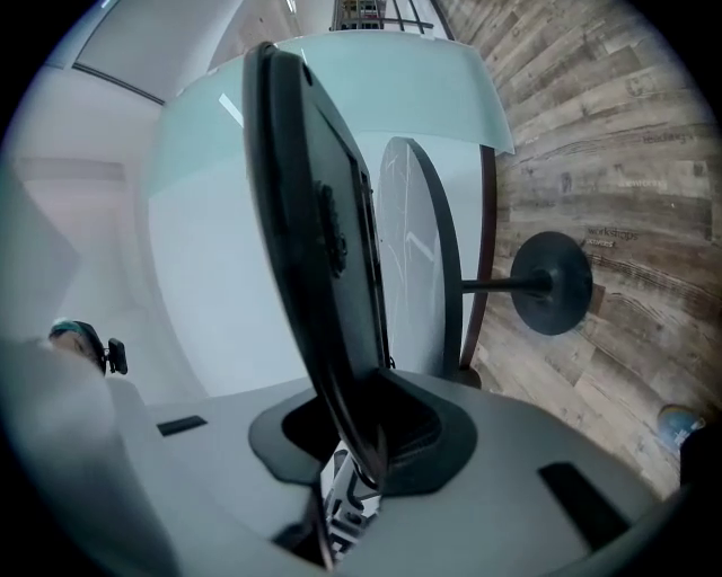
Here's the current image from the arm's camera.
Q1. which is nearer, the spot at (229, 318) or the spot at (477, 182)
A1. spot at (477, 182)

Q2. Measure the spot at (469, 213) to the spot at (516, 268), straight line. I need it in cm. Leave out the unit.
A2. 37.9

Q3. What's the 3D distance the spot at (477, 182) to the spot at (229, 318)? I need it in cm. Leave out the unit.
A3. 177.3

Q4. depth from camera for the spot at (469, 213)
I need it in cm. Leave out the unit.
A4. 80.4

